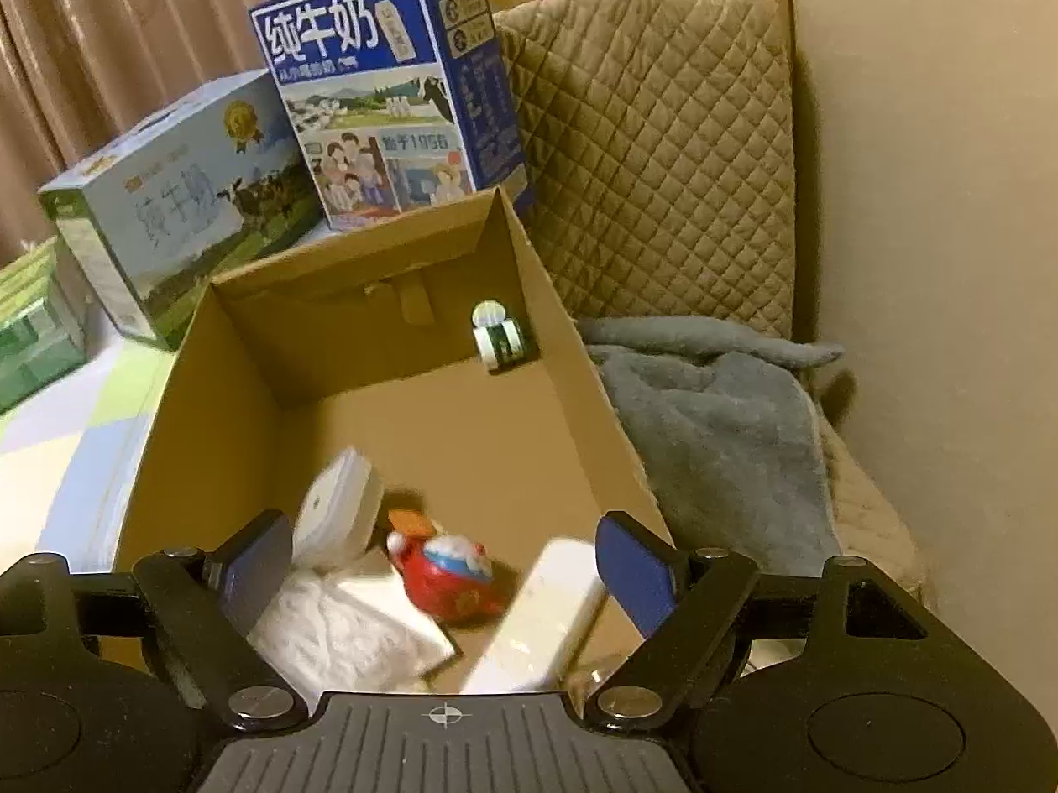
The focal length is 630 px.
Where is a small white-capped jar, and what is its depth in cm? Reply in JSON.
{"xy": [500, 336], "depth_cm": 44.7}
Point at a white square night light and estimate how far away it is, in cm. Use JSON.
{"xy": [337, 516], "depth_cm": 33.0}
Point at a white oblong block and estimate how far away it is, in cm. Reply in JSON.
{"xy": [538, 620], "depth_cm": 29.1}
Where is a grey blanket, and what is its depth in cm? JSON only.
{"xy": [723, 427], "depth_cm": 64.2}
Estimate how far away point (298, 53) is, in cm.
55.4
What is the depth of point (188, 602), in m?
0.077
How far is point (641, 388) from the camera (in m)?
0.697
